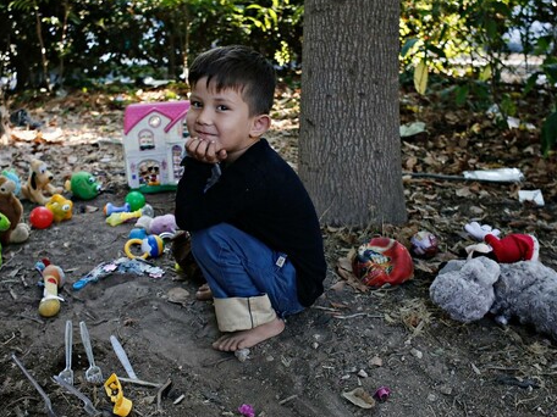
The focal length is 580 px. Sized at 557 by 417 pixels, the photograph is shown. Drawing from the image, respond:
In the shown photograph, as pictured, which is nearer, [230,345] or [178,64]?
[230,345]

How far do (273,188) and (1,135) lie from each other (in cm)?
400

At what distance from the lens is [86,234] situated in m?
3.44

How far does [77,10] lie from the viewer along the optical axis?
732cm

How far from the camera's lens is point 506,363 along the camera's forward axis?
234 centimetres

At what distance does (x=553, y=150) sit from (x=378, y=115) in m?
2.66

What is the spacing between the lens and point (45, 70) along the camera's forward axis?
7.08 m

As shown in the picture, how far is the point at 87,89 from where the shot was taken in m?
7.47

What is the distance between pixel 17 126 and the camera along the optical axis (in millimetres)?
5853

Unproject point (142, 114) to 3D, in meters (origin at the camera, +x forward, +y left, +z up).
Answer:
(3.90, 0.92, 0.64)

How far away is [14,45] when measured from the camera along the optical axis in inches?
286

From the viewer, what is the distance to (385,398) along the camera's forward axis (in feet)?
7.06

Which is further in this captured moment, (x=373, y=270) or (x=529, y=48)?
(x=529, y=48)

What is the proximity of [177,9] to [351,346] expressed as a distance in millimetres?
5967

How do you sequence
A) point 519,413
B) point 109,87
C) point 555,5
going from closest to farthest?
1. point 519,413
2. point 555,5
3. point 109,87

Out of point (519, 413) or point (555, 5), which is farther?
point (555, 5)

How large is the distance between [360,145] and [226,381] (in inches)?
60.7

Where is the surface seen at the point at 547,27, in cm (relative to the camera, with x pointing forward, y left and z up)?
(660, -310, 209)

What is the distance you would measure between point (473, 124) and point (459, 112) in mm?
522

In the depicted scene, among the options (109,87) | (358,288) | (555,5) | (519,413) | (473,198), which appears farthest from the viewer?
(109,87)

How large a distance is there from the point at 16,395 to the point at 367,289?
1572 mm

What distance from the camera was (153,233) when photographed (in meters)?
3.43

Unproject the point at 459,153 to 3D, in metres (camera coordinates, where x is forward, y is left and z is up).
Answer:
(5.07, -1.60, 0.49)
